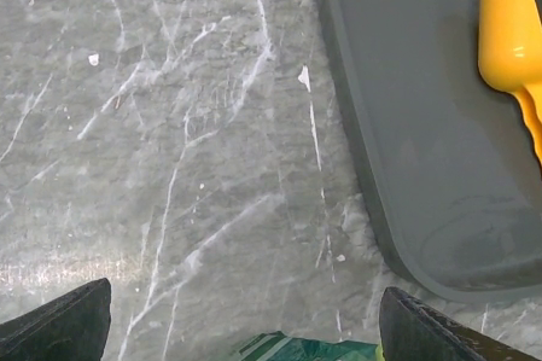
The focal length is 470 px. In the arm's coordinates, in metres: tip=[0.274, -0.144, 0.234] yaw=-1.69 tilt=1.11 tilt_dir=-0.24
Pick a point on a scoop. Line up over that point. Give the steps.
Scoop: at (514, 53)
Spot straight below the gripper: (189, 321)
Error right in the image ≈ 0.262 m
Error up in the image ≈ 0.229 m
Image right, in the arm's axes = (cos(yaw), sin(yaw)) = (cos(-1.69), sin(-1.69)) = (-0.119, -0.993)
Image up, in the arm's axes = (-sin(yaw), cos(yaw)) = (0.993, -0.119)
Move = error right × image right + error up × image up = 0.262 × (-0.119, -0.993) + 0.229 × (0.993, -0.119) = (0.196, -0.287) m
Goal = tip + move = (0.274, -0.144) + (0.196, -0.287) = (0.470, -0.431) m
Length of the move = √(0.196² + (-0.287)²) = 0.348 m
Lined up before the move (within 0.02 m)? 0.348 ≥ 0.02, so no
